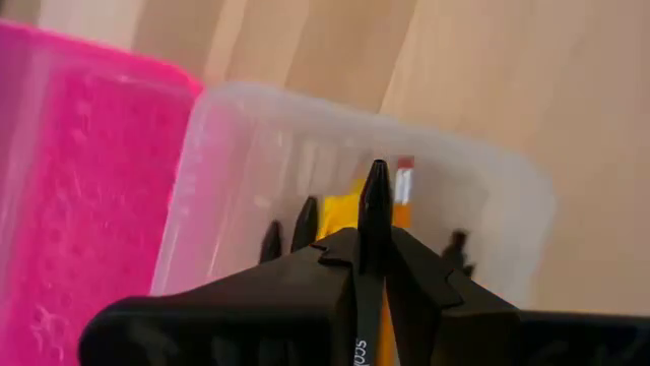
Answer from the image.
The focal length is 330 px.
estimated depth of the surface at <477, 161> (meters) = 0.14
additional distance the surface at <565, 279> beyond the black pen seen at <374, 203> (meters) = 0.04
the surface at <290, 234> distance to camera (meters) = 0.16
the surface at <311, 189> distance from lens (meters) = 0.16
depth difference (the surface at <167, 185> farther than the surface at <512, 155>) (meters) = 0.03
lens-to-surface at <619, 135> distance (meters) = 0.13
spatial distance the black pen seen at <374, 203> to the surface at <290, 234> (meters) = 0.08
